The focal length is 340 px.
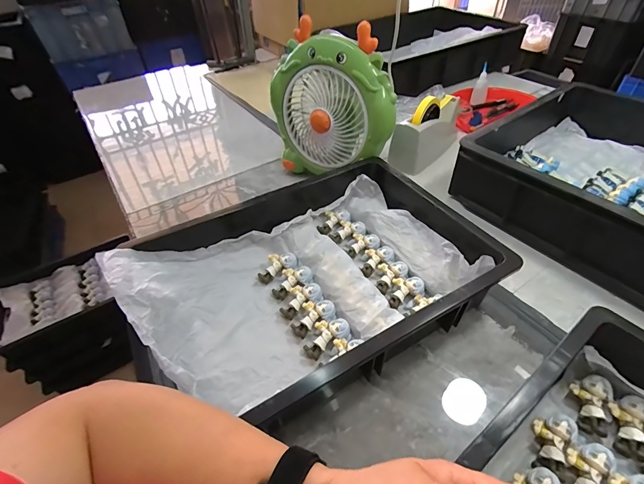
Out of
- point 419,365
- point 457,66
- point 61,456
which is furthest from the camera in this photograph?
point 457,66

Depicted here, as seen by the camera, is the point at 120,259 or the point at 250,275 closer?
the point at 120,259

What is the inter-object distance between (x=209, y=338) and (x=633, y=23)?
2.504 m

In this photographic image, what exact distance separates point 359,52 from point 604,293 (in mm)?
513

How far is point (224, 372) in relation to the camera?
1.324 ft

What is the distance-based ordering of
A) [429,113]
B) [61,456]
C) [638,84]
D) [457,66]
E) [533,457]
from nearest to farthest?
[61,456]
[533,457]
[429,113]
[457,66]
[638,84]

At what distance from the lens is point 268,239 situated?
56.5 cm

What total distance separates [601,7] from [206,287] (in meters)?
2.494

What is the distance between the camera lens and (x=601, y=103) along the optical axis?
27.66 inches

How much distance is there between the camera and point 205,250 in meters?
0.542

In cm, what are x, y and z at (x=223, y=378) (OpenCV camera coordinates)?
(-11.7, 16.3, 39.9)

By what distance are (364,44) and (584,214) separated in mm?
408

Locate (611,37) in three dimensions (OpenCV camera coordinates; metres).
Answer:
(1.567, -1.107, 1.814)

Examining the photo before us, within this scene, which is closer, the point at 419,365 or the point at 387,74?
the point at 419,365

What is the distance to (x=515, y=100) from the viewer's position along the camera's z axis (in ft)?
3.000

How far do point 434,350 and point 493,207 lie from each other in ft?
0.960

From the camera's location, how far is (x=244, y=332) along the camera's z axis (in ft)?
1.465

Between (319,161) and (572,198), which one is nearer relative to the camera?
(572,198)

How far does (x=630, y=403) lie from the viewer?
355 millimetres

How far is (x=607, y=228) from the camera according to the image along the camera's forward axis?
0.462m

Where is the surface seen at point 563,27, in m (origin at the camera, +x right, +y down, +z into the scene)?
(1.427, -1.266, 1.978)

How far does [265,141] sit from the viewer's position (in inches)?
43.96

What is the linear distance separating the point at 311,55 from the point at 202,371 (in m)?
0.507
